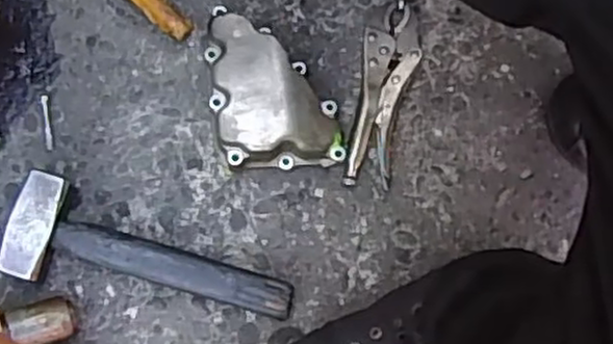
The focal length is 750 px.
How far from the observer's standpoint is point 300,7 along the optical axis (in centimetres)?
71.1

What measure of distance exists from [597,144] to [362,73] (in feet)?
1.252

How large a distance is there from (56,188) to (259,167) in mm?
177

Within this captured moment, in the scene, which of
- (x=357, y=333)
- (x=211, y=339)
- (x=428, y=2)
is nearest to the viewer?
(x=357, y=333)

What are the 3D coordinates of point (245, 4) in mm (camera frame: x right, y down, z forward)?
(-58, -159, 709)

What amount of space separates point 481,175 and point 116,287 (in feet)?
1.103

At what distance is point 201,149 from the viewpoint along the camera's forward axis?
676 millimetres

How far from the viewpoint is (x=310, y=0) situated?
2.343 feet

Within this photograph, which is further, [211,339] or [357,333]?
[211,339]

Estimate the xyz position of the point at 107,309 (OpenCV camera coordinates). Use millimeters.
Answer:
(-172, 119, 642)

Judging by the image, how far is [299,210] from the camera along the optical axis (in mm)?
670

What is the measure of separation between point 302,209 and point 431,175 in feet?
0.388

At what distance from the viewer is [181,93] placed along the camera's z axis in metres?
0.683

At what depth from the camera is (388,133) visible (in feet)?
2.253

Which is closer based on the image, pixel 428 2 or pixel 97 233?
pixel 97 233

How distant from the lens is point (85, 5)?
696 millimetres

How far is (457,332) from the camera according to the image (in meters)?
0.465

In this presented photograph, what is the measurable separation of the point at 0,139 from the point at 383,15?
36.9cm

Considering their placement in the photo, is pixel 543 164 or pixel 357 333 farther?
pixel 543 164

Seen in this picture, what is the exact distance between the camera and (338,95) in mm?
693

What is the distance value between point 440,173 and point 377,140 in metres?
0.062

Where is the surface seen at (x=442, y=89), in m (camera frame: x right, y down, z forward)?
(0.123, -0.075, 0.703)

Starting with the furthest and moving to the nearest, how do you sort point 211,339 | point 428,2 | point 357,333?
point 428,2, point 211,339, point 357,333
